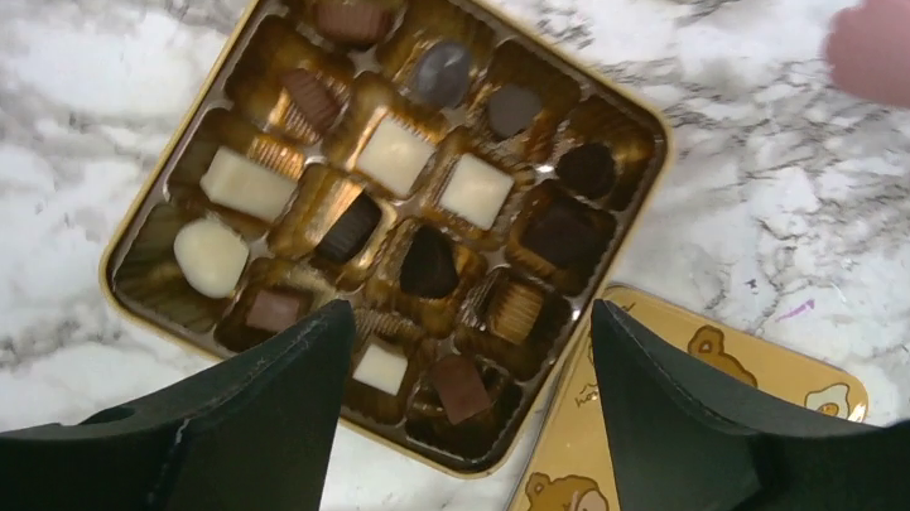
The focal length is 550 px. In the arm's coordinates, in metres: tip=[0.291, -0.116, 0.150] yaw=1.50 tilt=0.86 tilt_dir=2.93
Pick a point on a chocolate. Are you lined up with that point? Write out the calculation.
Chocolate: at (427, 271)
Where the gripper would land, going straight down: (442, 278)
Gap right in the image ≈ -0.007 m
Gap up in the image ≈ 0.002 m
Image right, in the arm's axes = (cos(yaw), sin(yaw)) = (cos(1.50), sin(1.50)) = (0.071, 0.997)
Image up, in the arm's axes = (-sin(yaw), cos(yaw)) = (-0.997, 0.071)
Move = gap right × image right + gap up × image up = -0.007 × (0.071, 0.997) + 0.002 × (-0.997, 0.071) = (-0.002, -0.007) m
New position = tip + move = (0.291, -0.116) + (-0.002, -0.007) = (0.289, -0.123) m
Distance to move = √((-0.002)² + (-0.007)²) = 0.007 m
Lined up (within 0.02 m)? 0.007 < 0.02, so yes
